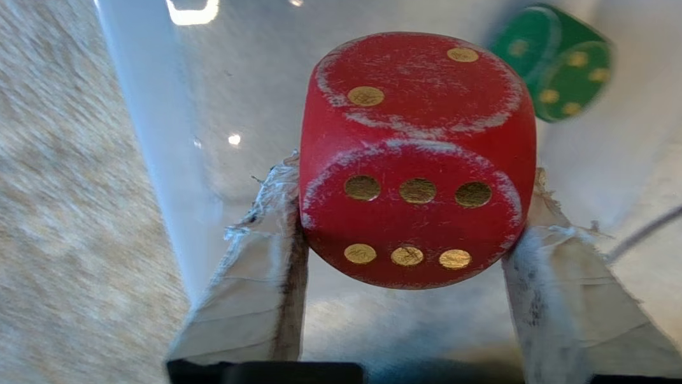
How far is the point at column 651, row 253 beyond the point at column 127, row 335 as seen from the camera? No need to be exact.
Subtracting the depth of the point at column 127, row 335 from that of the point at column 651, row 253 gives 18 cm.
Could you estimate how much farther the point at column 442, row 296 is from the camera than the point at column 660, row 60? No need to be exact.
Behind the point at column 660, row 60, at a greater camera distance, sits the point at column 442, row 296, by 10 cm.
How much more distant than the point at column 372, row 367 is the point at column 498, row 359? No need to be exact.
The extra depth of the point at column 498, row 359 over the point at column 372, row 367 is 11 cm.
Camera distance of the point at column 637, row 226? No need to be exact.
The point at column 637, row 226 appears at a camera distance of 43 cm.
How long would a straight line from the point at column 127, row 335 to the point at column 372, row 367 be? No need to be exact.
The distance from the point at column 127, row 335 to the point at column 372, row 367 is 24 cm.
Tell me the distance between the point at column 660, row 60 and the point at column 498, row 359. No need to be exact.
The point at column 660, row 60 and the point at column 498, row 359 are 41 cm apart.
